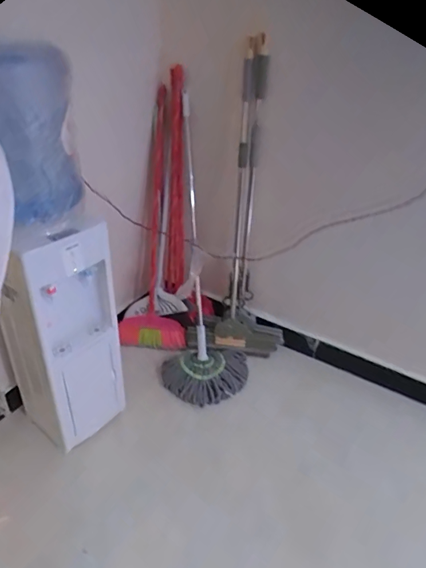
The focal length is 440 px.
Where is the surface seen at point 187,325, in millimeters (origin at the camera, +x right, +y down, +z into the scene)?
(-107, 174, 1824)

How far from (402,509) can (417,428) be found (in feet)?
1.02

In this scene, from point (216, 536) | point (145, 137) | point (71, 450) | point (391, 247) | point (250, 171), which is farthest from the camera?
point (145, 137)

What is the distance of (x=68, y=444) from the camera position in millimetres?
1399

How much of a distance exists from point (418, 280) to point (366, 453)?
28.39 inches

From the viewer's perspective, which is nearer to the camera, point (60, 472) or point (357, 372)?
point (60, 472)

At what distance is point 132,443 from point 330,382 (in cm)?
81.4

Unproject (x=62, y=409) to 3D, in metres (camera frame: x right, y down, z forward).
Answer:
(-0.451, 0.375, 1.307)

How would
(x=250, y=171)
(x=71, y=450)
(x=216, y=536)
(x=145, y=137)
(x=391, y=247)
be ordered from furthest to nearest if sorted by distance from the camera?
(x=145, y=137) → (x=250, y=171) → (x=71, y=450) → (x=216, y=536) → (x=391, y=247)

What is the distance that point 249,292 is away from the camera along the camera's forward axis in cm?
186.3

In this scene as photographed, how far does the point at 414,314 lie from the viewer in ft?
4.38

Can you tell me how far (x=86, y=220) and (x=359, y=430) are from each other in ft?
3.91

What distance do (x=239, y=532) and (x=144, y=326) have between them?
878mm

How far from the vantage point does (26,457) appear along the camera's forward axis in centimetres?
138.4

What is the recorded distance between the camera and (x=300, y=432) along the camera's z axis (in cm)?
158.6

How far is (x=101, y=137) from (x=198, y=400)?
1.24 metres

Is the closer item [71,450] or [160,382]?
[71,450]

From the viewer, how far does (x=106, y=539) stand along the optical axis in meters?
1.26

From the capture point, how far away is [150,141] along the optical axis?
6.082 feet

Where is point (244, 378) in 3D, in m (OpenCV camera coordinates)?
(0.122, 0.360, 1.665)

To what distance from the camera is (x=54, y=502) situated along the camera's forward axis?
1.30m

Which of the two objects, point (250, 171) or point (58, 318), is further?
point (250, 171)

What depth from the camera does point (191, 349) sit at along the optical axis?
1.79 meters
